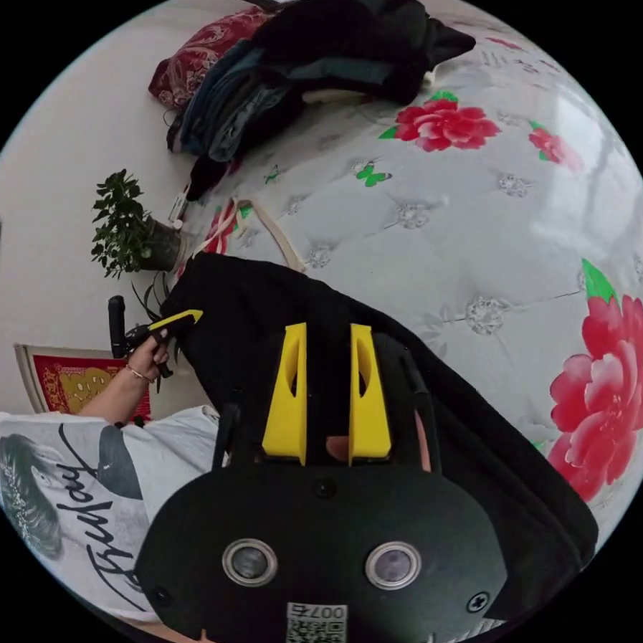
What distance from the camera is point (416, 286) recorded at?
0.595 ft

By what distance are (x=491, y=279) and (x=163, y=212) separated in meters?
1.345

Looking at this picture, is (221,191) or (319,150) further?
(221,191)

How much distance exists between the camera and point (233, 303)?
311 millimetres

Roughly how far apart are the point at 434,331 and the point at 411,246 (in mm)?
88

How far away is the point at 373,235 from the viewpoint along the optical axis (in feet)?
0.708

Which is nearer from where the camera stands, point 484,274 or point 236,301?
point 484,274

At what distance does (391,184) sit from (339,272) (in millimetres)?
130

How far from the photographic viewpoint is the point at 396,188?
20.3 centimetres

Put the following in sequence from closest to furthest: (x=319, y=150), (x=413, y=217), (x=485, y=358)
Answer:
(x=485, y=358), (x=413, y=217), (x=319, y=150)

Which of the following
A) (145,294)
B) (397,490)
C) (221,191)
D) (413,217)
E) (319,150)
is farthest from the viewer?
(145,294)

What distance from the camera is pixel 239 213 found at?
1.370ft

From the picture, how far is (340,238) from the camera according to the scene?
24.4cm

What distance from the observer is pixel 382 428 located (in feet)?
0.205

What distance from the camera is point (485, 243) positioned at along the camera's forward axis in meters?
0.143

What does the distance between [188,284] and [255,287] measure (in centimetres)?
23.5

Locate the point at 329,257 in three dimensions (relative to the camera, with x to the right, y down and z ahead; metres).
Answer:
(0.010, -0.082, 0.252)

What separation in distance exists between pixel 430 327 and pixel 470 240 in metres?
0.093

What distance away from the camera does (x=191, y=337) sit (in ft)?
1.174

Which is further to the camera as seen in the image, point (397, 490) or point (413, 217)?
point (413, 217)

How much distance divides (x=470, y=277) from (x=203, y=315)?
0.416 m

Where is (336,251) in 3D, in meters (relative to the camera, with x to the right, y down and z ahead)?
(0.019, -0.089, 0.246)

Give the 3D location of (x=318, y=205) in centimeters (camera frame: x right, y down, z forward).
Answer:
(-0.4, -17.4, 27.4)
